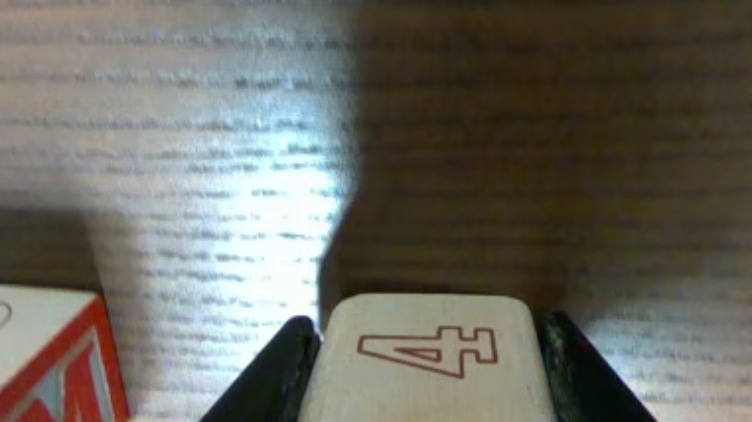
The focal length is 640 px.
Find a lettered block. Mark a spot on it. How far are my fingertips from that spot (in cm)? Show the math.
Where the fingertips would meet: at (415, 370), depth ~ 9.5 cm
Lettered block: at (425, 411), depth ~ 7.1 cm
Forward = object depth - fingertip depth = 7.1 - 9.5 = -2.4 cm
Right of the fingertips ~ 0.1 cm
Down from the fingertips ~ -0.4 cm
Straight-line distance = sqrt(forward**2 + right**2 + down**2) = sqrt((-2.4)**2 + 0.1**2 + (-0.4)**2) = 2.4 cm
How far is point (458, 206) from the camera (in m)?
0.092
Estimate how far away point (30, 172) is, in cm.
10.0
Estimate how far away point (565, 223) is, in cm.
9.1
